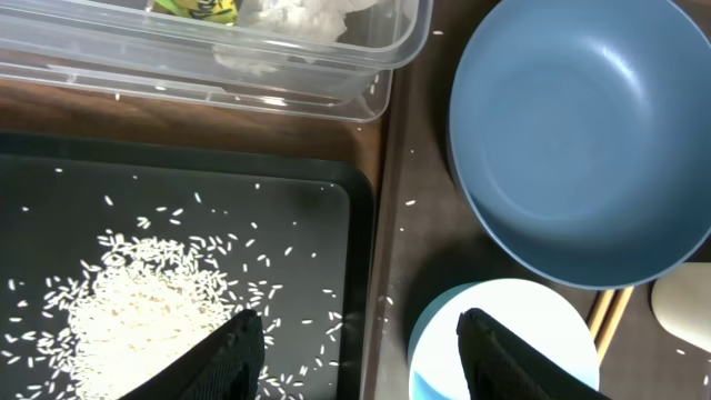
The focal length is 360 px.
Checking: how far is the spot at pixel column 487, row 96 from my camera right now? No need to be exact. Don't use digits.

Twenty-six centimetres.

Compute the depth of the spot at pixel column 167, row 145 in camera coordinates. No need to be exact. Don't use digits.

Twenty-four centimetres.

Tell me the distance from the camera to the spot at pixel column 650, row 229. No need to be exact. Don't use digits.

Twenty-five centimetres.

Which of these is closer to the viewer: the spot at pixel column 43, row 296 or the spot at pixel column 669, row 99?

The spot at pixel column 43, row 296.

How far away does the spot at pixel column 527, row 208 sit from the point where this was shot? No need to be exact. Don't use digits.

Twenty-seven centimetres.

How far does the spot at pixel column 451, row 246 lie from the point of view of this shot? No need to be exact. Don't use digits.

Twenty-six centimetres.

